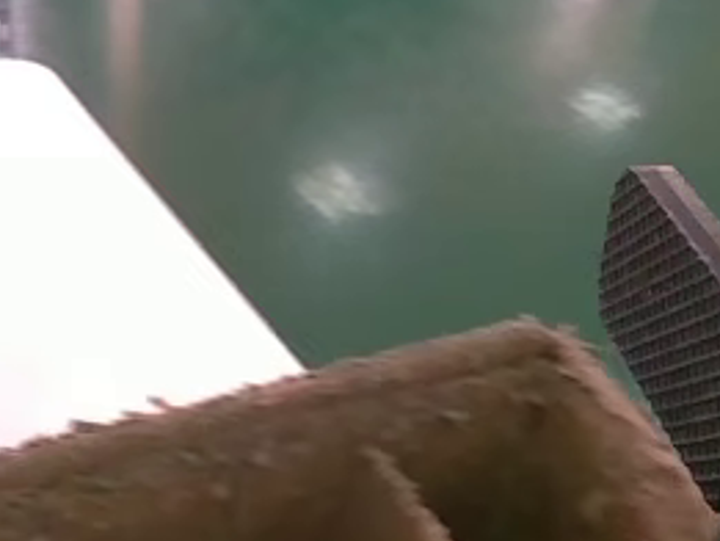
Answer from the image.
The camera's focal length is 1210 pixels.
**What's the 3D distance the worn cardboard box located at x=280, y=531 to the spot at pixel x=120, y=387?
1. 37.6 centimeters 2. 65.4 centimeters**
1

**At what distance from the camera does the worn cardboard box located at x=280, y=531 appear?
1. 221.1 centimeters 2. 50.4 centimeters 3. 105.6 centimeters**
2

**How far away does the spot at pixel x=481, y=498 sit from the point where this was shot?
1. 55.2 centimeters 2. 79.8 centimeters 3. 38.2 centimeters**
1

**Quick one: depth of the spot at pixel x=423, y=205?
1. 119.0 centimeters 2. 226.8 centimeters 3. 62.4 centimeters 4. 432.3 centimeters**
2

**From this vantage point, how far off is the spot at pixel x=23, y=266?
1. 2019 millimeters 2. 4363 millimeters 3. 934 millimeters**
3

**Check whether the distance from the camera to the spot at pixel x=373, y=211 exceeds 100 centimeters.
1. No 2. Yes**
2

